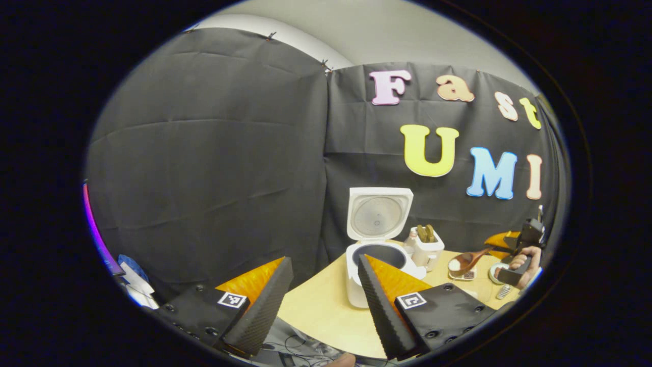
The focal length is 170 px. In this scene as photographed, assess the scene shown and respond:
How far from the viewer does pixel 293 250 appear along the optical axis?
960 millimetres

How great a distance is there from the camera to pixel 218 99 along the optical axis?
1.661 feet

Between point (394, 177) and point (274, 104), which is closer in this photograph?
point (274, 104)

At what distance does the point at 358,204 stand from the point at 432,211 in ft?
1.965

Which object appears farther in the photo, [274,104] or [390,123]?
[390,123]

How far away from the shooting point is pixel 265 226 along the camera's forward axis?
79.3 cm

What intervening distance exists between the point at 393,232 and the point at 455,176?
0.551 meters

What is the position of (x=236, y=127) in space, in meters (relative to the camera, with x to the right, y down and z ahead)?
(-0.418, -0.303, 0.621)

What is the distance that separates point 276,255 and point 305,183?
1.769 ft

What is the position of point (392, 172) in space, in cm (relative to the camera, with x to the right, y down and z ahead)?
(40.9, -9.4, 96.0)

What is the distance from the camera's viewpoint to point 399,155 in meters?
0.921

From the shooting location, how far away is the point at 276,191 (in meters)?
0.848

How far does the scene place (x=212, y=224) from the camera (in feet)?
1.824

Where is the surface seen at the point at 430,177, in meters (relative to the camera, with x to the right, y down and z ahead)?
(0.609, -0.058, 0.824)

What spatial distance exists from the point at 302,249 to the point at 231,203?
62.4 centimetres

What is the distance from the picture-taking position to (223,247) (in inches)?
23.19

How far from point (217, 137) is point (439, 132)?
115.7 centimetres

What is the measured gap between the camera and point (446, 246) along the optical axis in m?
0.791

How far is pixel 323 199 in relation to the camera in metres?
1.192

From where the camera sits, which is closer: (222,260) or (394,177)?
(222,260)

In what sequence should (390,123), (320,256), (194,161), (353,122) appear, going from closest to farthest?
(194,161) < (390,123) < (353,122) < (320,256)

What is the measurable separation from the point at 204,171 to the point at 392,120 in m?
1.082

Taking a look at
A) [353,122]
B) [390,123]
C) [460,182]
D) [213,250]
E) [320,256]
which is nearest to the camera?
[213,250]
